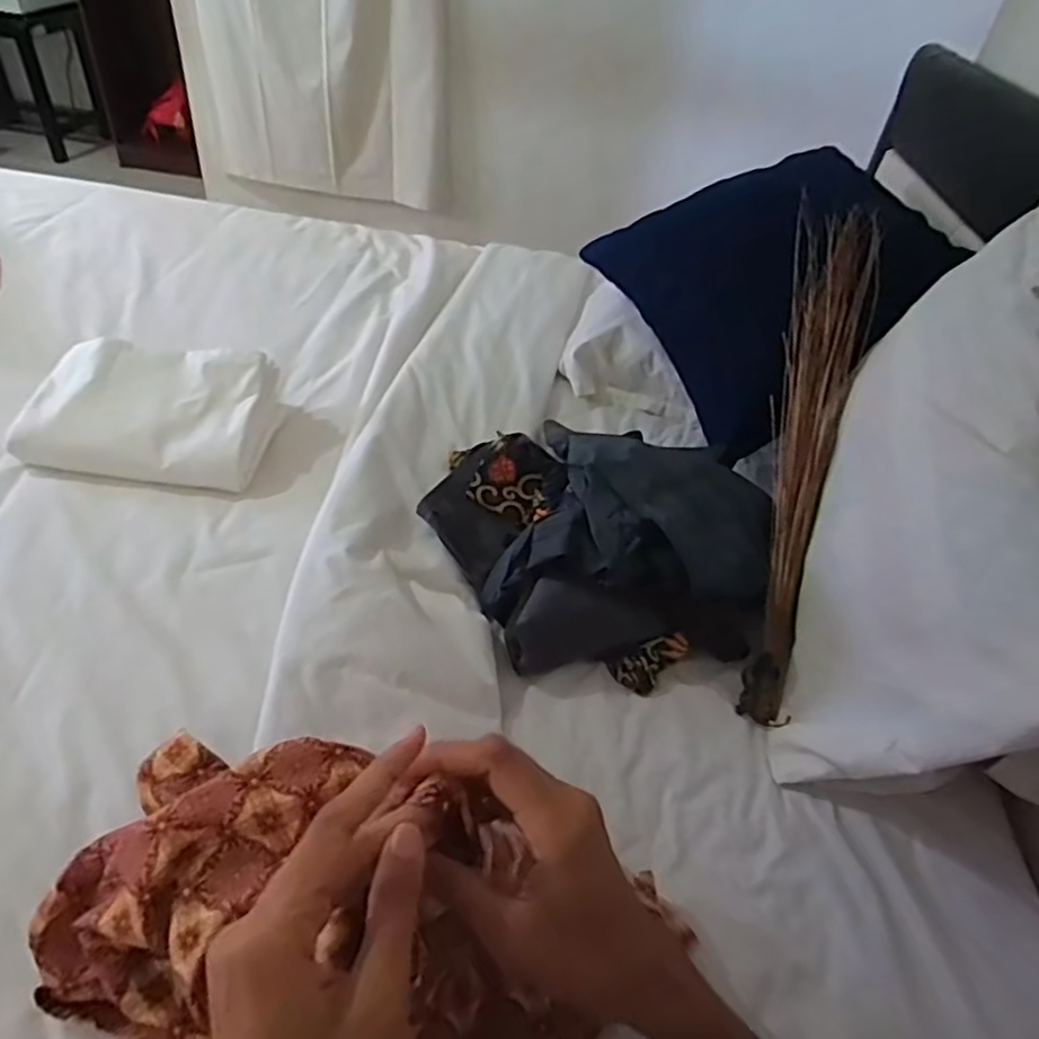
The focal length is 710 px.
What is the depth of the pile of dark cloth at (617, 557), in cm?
80.6
